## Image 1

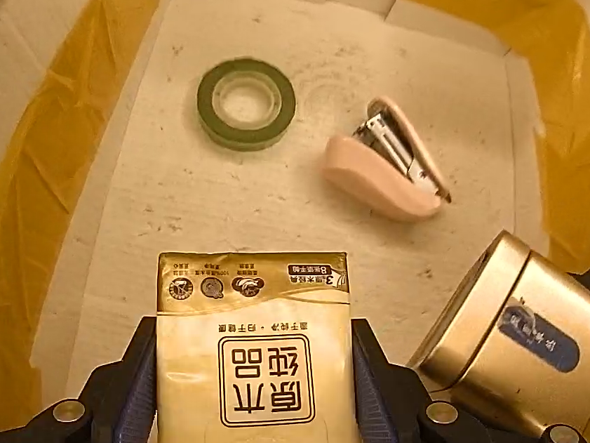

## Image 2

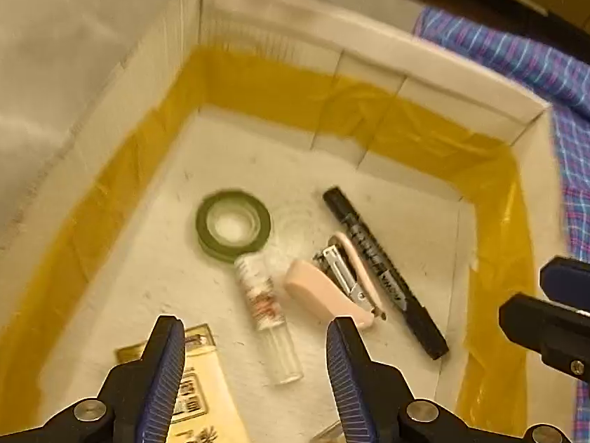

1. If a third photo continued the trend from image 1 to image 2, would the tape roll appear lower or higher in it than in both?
Lower
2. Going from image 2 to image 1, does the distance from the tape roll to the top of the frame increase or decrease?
Decrease
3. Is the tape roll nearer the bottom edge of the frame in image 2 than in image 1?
Yes
